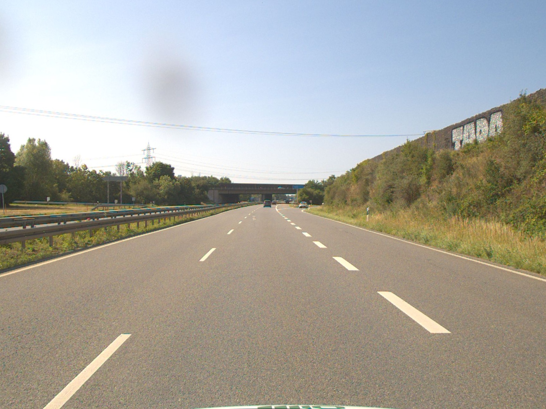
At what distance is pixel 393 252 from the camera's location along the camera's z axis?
55.5 feet

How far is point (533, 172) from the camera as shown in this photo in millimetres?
23963

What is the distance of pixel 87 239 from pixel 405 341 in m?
16.2

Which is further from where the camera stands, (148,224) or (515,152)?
(148,224)

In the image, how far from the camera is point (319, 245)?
19364 millimetres

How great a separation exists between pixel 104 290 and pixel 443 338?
5471mm

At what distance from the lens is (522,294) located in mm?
9371

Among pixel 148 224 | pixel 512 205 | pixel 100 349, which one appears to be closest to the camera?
pixel 100 349

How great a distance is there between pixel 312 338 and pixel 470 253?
478 inches

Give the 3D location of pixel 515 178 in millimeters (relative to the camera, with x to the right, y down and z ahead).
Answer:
(10718, -1077, 24331)

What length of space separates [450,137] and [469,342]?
132 feet

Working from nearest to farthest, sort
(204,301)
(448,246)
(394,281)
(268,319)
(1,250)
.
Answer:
(268,319) → (204,301) → (394,281) → (1,250) → (448,246)

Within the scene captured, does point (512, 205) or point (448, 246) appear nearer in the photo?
point (448, 246)

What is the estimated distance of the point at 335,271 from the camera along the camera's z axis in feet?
40.2

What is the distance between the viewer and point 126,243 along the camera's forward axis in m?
18.5

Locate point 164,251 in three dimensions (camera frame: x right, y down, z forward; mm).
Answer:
(-3179, 1310, 16135)

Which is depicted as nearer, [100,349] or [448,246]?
[100,349]

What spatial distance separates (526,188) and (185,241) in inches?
563

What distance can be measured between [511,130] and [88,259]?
19703 mm

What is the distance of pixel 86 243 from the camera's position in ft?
60.5

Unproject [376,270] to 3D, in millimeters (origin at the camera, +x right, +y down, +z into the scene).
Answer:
(2328, 1411, 12366)

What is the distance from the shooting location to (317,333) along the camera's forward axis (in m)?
6.34

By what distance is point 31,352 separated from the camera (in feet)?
17.7
